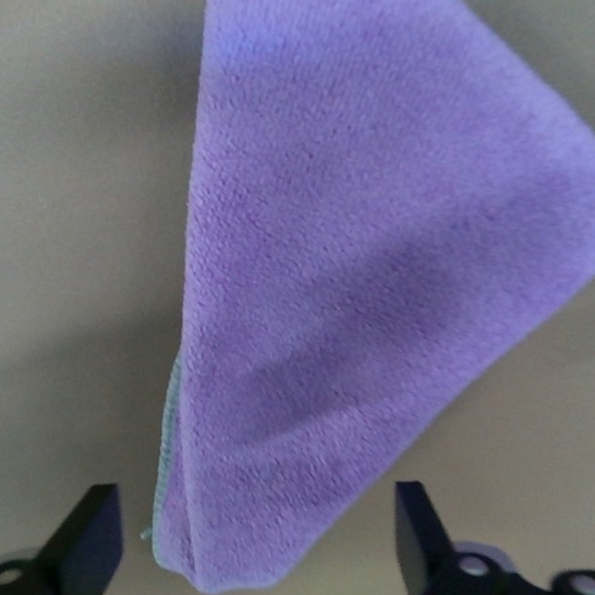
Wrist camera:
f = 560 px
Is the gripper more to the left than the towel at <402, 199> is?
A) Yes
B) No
A
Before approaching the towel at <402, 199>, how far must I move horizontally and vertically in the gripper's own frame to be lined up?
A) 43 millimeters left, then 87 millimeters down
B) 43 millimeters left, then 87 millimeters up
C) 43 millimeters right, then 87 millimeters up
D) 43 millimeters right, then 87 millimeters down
C
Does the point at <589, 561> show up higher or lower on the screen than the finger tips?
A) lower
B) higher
A
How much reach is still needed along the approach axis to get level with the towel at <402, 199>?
12 millimeters
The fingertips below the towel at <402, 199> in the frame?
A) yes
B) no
A
